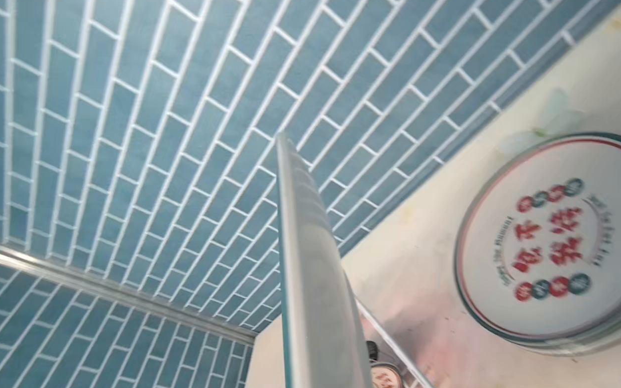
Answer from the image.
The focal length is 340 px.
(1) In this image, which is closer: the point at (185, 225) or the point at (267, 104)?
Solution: the point at (267, 104)
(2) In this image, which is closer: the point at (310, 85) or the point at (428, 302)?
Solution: the point at (428, 302)
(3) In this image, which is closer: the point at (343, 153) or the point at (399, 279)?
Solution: the point at (399, 279)
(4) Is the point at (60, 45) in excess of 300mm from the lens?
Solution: yes
